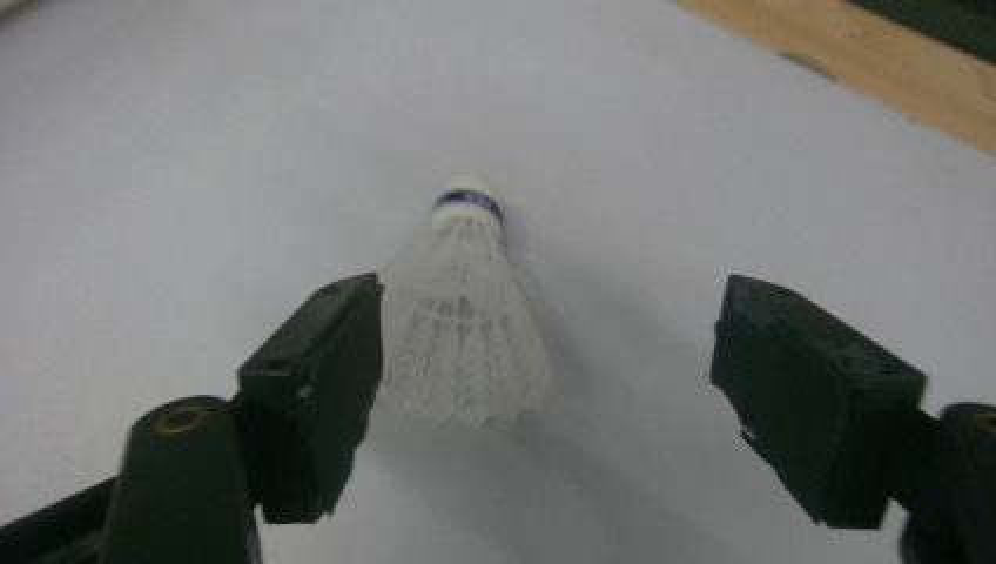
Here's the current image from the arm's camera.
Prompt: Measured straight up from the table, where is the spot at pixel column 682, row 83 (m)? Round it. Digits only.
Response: 0.00

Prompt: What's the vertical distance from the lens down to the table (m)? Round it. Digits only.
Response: 0.17

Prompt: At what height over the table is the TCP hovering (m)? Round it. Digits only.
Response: 0.07

